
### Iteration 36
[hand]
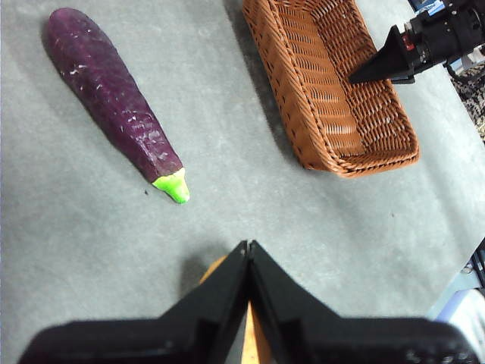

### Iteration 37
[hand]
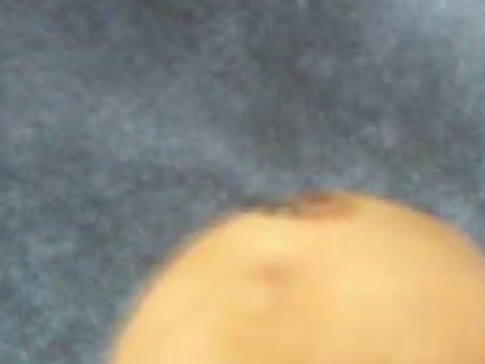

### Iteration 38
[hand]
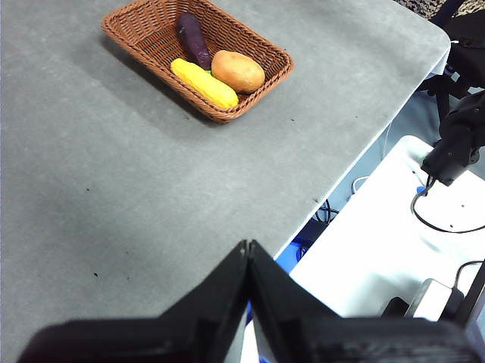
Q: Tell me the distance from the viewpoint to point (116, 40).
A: 55.3 centimeters
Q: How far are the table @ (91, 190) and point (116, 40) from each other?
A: 25.2 centimeters
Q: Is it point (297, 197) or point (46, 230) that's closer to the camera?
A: point (46, 230)
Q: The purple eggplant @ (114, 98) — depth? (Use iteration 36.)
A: 25.0 centimeters
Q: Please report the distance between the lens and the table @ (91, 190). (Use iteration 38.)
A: 47.1 centimeters
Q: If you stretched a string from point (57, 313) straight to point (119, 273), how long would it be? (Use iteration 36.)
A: 4.2 centimeters
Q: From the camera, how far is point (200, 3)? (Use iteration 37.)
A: 13.5 centimeters
